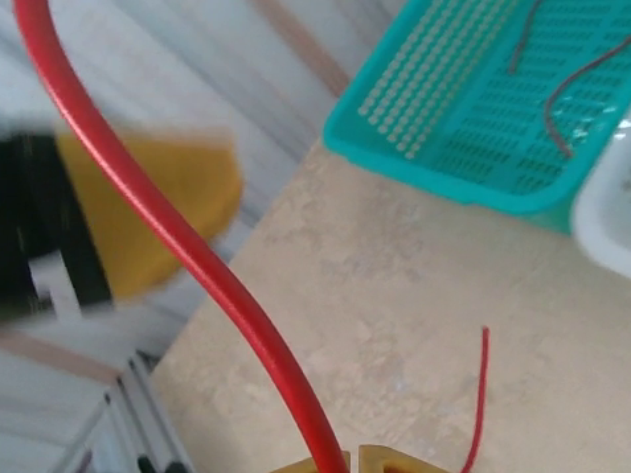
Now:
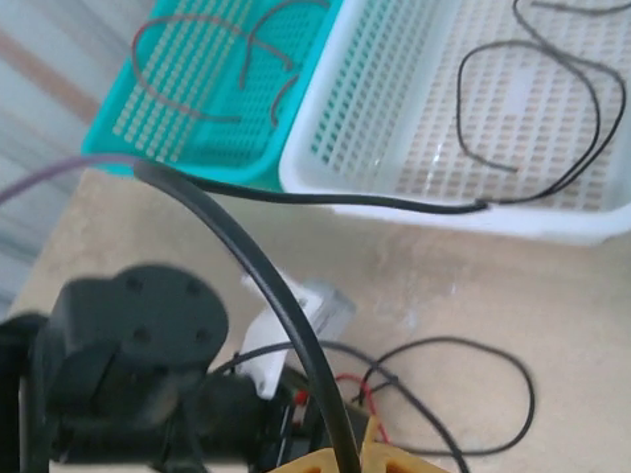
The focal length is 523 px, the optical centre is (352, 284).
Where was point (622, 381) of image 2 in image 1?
out of view
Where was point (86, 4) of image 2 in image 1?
out of view
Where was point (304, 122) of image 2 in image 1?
[625, 147]
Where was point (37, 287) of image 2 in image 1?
[252, 254]
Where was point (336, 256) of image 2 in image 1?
[607, 320]
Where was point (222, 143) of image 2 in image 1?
[476, 137]
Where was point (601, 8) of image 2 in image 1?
out of view
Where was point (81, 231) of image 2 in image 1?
[302, 206]
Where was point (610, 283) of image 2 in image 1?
out of view
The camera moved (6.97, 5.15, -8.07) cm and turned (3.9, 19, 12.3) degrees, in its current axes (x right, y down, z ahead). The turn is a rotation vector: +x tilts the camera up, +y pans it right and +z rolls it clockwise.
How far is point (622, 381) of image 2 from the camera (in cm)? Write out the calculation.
In image 1: out of view, so can't triangulate
Estimated depth ~ 34.1 cm
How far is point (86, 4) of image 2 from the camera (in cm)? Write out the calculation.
In image 1: out of view, so can't triangulate
Estimated depth ~ 73.2 cm
